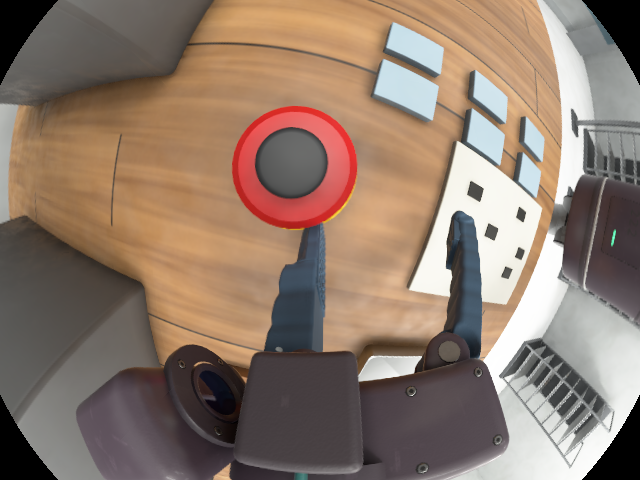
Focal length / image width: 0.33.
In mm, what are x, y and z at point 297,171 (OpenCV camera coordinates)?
(-12, -36, 107)

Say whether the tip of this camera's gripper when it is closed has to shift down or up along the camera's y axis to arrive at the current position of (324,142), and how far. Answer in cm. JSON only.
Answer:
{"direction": "up", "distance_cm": 5.3}

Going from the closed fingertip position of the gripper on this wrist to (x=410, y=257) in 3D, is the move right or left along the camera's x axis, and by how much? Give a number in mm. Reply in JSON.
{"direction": "right", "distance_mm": 109}

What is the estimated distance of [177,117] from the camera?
0.181 meters

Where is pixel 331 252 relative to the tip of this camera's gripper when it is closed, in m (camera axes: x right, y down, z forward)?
(0.009, 0.025, 0.037)

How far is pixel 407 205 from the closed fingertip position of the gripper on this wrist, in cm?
10.6

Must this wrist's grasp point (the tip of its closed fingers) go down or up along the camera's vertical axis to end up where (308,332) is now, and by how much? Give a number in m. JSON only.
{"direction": "down", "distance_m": 0.053}

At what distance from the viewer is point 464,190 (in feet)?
0.727

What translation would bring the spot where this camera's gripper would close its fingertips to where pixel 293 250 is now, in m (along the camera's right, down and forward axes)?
(-0.033, 0.023, 0.033)

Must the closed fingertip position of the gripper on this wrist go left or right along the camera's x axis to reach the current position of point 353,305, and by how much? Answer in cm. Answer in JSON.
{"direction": "right", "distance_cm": 3.9}

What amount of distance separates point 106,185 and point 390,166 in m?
0.382

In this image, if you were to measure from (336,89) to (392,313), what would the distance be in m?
0.288

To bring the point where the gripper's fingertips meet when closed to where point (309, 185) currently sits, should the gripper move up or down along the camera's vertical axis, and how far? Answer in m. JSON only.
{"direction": "up", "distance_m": 0.017}

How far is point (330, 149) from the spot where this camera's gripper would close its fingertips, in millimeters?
85

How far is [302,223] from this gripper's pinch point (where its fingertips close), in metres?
0.056

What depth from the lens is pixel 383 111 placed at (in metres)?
0.200

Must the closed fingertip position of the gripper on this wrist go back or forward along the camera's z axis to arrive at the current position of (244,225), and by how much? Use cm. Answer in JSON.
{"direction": "forward", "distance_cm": 2.1}

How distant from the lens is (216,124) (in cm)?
19.0

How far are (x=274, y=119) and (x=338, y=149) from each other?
0.048 meters

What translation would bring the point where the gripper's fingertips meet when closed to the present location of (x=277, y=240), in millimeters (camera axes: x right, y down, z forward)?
(-51, 12, 29)
